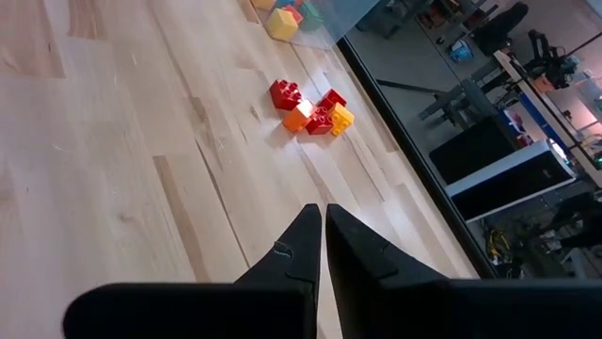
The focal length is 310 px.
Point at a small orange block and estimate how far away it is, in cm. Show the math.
Position in the image: (299, 117)
Edge pixels: (288, 129), (312, 104)
Apparent span = √((312 − 288)² + (129 − 104)²) = 35 px
True span ≈ 4.2 cm
Depth = focal length × true span ÷ apparent span = 310 × 4.2 ÷ 35 = 37.2 cm
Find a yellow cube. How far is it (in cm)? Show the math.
Position in the image: (280, 24)
Edge pixels: (270, 18), (295, 33)
Apparent span = √((295 − 270)² + (33 − 18)²) = 29 px
True span ≈ 4.3 cm
Depth = focal length × true span ÷ apparent span = 310 × 4.3 ÷ 29 = 46.0 cm
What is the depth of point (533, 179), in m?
1.003
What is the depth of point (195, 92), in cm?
32.0
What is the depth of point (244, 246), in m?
0.263
